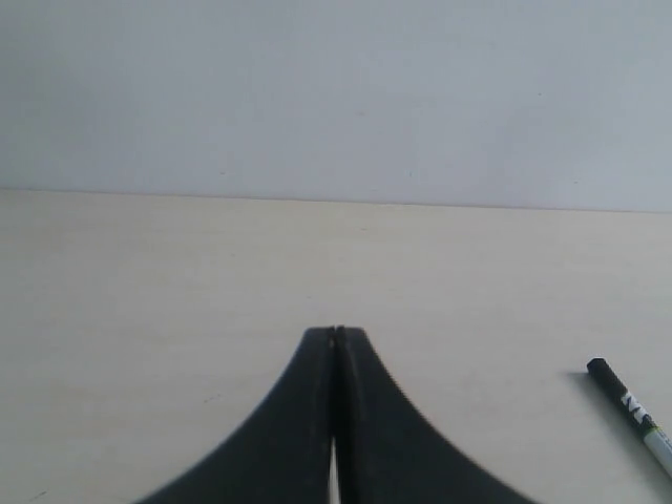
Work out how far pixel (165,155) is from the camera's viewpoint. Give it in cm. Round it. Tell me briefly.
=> The distance from the camera to pixel (165,155) is 65 cm.
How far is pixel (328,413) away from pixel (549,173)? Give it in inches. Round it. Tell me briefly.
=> The straight-line distance between pixel (328,413) and pixel (549,173) is 29 in.
